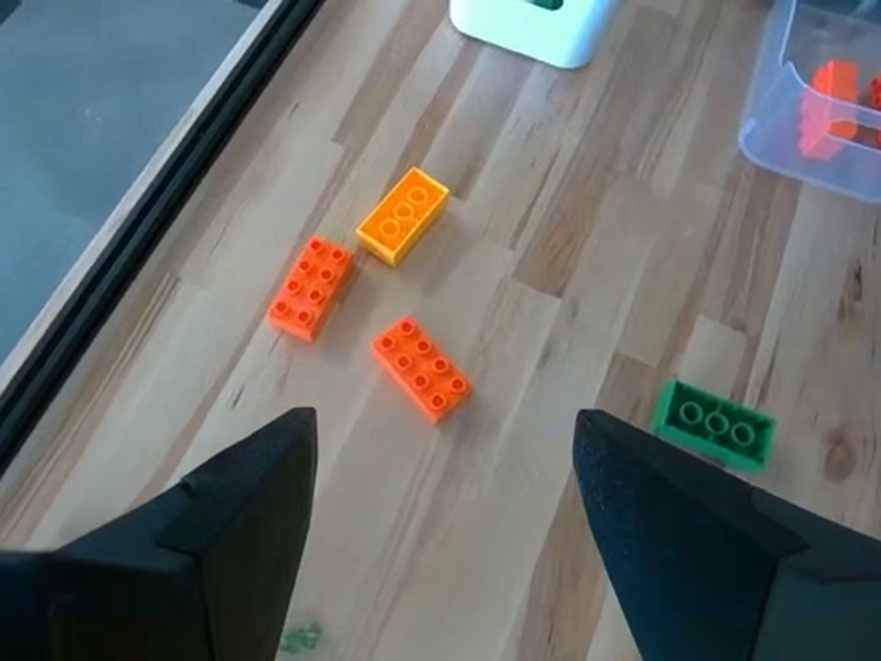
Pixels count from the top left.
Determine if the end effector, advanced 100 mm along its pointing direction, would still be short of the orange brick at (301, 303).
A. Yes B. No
A
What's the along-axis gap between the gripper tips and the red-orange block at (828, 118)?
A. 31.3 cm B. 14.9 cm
A
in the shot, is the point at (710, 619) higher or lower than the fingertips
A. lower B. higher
A
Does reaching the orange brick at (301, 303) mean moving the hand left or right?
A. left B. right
A
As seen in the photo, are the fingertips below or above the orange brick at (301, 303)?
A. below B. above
A
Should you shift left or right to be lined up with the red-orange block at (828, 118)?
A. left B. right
B
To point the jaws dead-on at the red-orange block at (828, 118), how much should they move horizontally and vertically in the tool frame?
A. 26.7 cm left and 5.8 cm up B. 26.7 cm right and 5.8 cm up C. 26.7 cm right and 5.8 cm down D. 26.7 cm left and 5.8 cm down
B
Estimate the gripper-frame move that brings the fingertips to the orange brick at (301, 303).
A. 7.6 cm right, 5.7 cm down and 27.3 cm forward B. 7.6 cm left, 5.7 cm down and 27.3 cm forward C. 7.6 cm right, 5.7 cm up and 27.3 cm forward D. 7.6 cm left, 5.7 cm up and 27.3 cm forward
B
